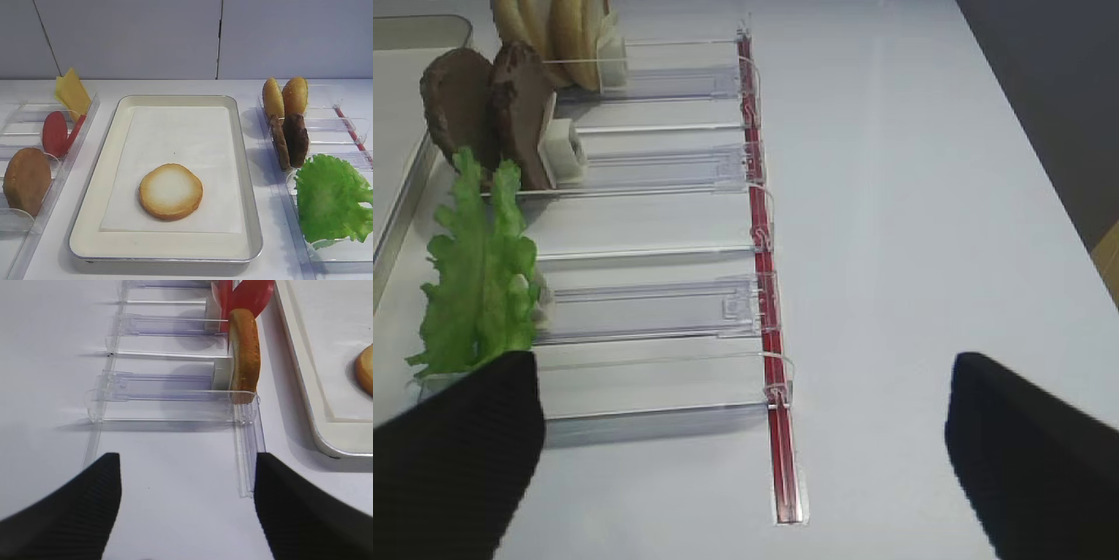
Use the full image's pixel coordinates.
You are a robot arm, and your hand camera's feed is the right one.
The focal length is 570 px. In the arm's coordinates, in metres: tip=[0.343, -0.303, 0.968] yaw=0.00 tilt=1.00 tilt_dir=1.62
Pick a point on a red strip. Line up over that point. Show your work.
Red strip: at (763, 302)
Where the gripper would land: (769, 536)
Error right in the picture ≈ -0.002 m
Error up in the picture ≈ 0.127 m
Picture right, in the arm's axes = (cos(yaw), sin(yaw)) = (cos(0.00), sin(0.00)) = (1.000, 0.000)
Picture up, in the arm's axes = (-sin(yaw), cos(yaw)) = (0.000, 1.000)
Move = error right × picture right + error up × picture up = -0.002 × (1.000, 0.000) + 0.127 × (0.000, 1.000) = (-0.002, 0.127) m
Target = tip + move = (0.343, -0.303) + (-0.002, 0.127) = (0.341, -0.176) m
Distance to move = √((-0.002)² + 0.127²) = 0.127 m
Lined up already (within 0.02 m)? 0.127 ≥ 0.02, so no
